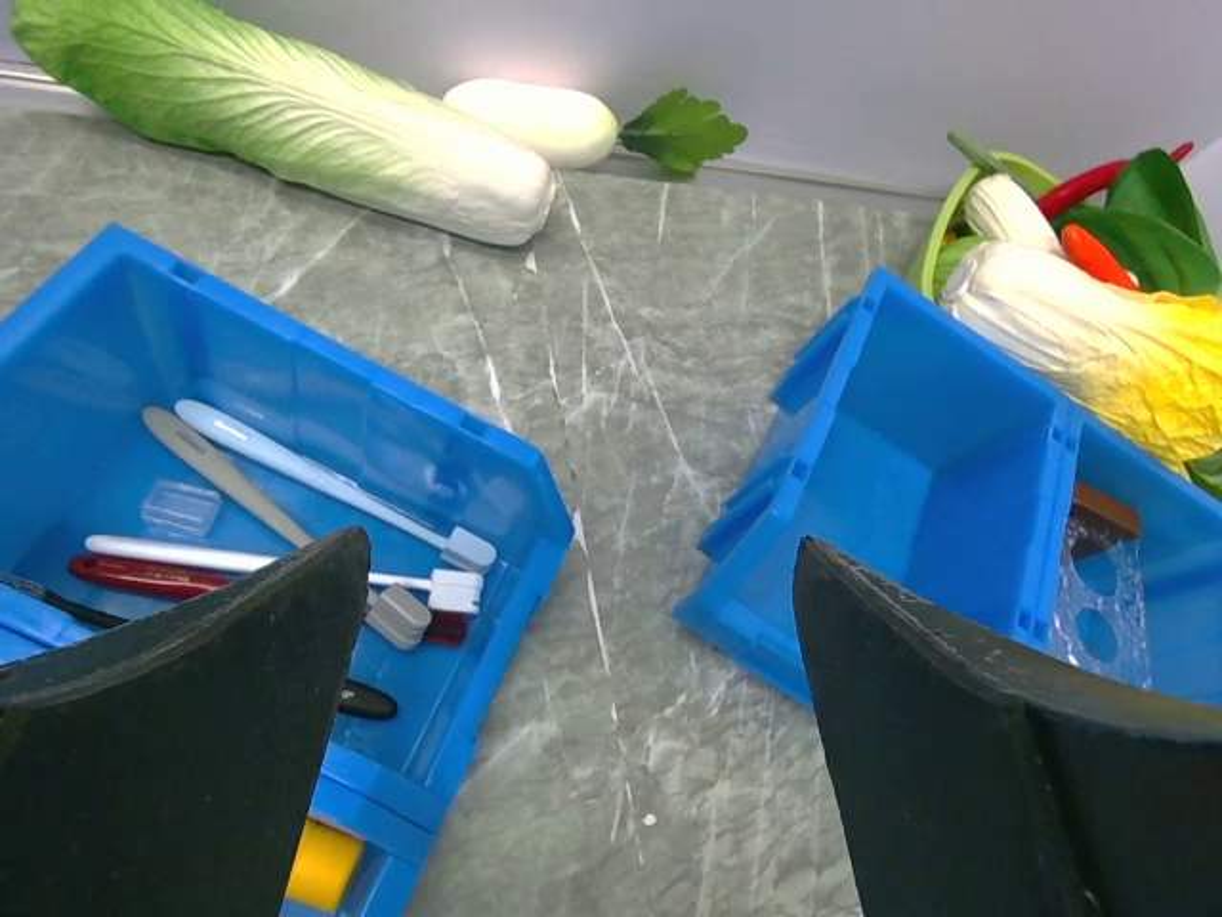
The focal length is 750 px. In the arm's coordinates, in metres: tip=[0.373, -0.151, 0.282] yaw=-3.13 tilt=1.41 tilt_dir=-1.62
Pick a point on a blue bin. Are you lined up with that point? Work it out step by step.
Blue bin: at (128, 329)
Spot straight below the gripper: (415, 744)
Offset right in the picture ≈ -0.158 m
Offset up in the picture ≈ 0.156 m
Picture right, in the arm's axes = (cos(yaw), sin(yaw)) = (cos(-3.13), sin(-3.13)) = (-1.000, -0.012)
Picture up, in the arm's axes = (-sin(yaw), cos(yaw)) = (0.012, -1.000)
Move = offset right * picture right + offset up * picture up = -0.158 * (-1.000, -0.012) + 0.156 * (0.012, -1.000) = (0.160, -0.154) m
Goal = tip + move = (0.373, -0.151) + (0.160, -0.154) = (0.533, -0.305) m
Length of the move = sqrt(0.160^2 + (-0.154)^2) = 0.222 m
Lined up (within 0.02 m)? 0.222 >= 0.02, so no
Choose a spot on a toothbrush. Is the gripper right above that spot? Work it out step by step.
Toothbrush: at (464, 549)
Spot straight below the gripper: (415, 744)
Offset right in the picture ≈ 0.010 m
Offset up in the picture ≈ 0.095 m
Picture right, in the arm's axes = (cos(yaw), sin(yaw)) = (cos(-3.13), sin(-3.13)) = (-1.000, -0.012)
Picture up, in the arm's axes = (-sin(yaw), cos(yaw)) = (0.012, -1.000)
Move = offset right * picture right + offset up * picture up = 0.010 * (-1.000, -0.012) + 0.095 * (0.012, -1.000) = (-0.009, -0.095) m
Goal = tip + move = (0.373, -0.151) + (-0.009, -0.095) = (0.364, -0.246) m
Length of the move = sqrt((-0.009)^2 + (-0.095)^2) = 0.095 m
Lined up (within 0.02 m)? 0.095 >= 0.02, so no
